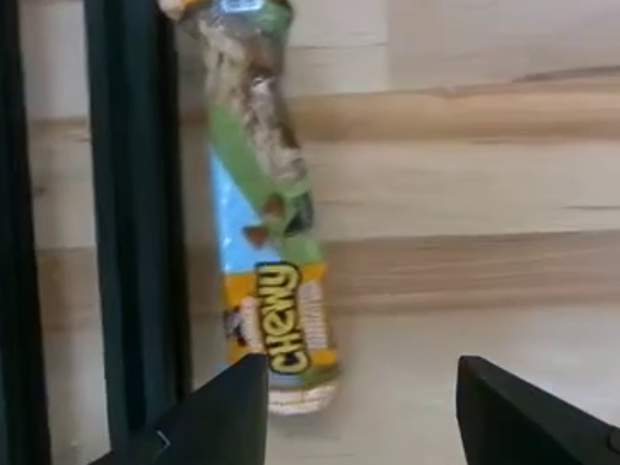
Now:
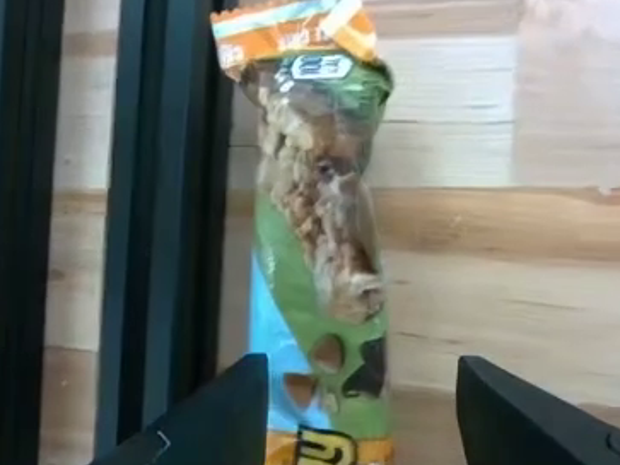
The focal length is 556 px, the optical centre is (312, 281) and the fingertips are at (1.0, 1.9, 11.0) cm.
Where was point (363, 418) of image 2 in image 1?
[301, 249]
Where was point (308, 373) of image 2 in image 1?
[259, 225]
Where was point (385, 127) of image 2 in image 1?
[289, 50]
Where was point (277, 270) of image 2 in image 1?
[228, 153]
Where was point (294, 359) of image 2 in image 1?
[248, 217]
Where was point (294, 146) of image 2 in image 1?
[230, 61]
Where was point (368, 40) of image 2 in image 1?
out of view
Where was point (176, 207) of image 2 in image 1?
[145, 119]
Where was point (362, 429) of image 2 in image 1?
[302, 258]
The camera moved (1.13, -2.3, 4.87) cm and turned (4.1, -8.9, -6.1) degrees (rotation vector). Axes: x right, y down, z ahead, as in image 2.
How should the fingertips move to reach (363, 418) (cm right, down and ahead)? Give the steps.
In image 1: (301, 249)
Lens distortion: small
Corrected for the turn = (301, 249) rotated by (-4.1, 8.9, 6.1) degrees = (389, 292)
Disparity in y = 292 − 418 = -126 px
Pixels from centre = 292 − 281 = 11 px
Depth = (focal length × move down − pixels from centre × move ahead) ÷ disparity = (556 × (-2.3) − 11 × 4.87) ÷ (-126) = (-1278.8 − 53.57) ÷ (-126) = -1332.37 ÷ (-126) = 10.6 cm
Right of the camera = (x − centre x) × depth ÷ focal length = (363 − 312) × 10.6 ÷ 556 = 1.0 cm
Down from the camera = (y − centre y) × depth ÷ focal length = (418 − 281) × 10.6 ÷ 556 = 2.6 cm
From the fingertips = (right, down, depth) − fingertips = (1.0, 2.6, 10.6) − (1.0, 1.9, 11.0) = (0.0, 0.7, -0.4) cm
Between the fingers? yes
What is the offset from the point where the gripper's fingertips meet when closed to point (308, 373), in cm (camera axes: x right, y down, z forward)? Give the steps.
In image 1: (259, 225)
Lens distortion: small
Corrected for the turn = (259, 225) rotated by (-4.1, 8.9, 6.1) degrees = (350, 264)
Disparity in y = 264 − 373 = -109 px
Pixels from centre = 264 − 281 = -17 px
Depth = (focal length × move down − pixels from centre × move ahead) ÷ disparity = (556 × (-2.3) − (-17) × 4.87) ÷ (-109) = (-1278.8 − (-82.79)) ÷ (-109) = -1196.01 ÷ (-109) = 11.0 cm
Right of the camera = (x − centre x) × depth ÷ focal length = (308 − 312) × 11.0 ÷ 556 = -0.1 cm
Down from the camera = (y − centre y) × depth ÷ focal length = (373 − 281) × 11.0 ÷ 556 = 1.8 cm
From the fingertips = (right, down, depth) − fingertips = (-0.1, 1.8, 11.0) − (1.0, 1.9, 11.0) = (-1.1, -0.1, 0.0) cm
Between the fingers? yes
